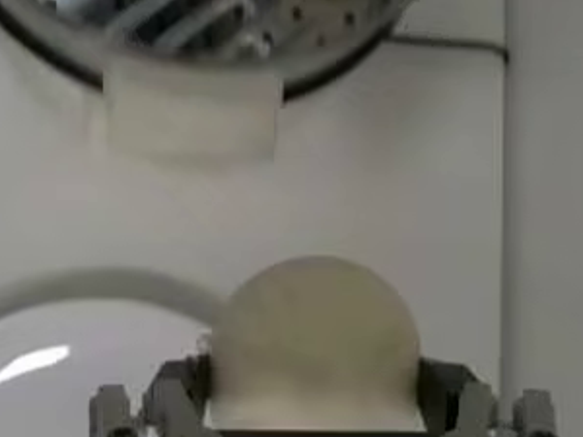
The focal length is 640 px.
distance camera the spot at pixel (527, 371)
Depth: 0.509 m.
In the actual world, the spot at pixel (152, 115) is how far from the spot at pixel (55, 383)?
Best guess: 0.232 m.
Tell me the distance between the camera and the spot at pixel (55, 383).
The depth is 0.435 m.
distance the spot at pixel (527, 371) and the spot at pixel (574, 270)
Just about 0.091 m.
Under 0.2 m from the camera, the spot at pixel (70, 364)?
No
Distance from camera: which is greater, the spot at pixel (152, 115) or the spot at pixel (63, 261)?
The more distant is the spot at pixel (63, 261).
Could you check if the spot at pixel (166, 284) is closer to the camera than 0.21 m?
No
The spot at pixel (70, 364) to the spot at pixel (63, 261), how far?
Looks like 0.075 m.
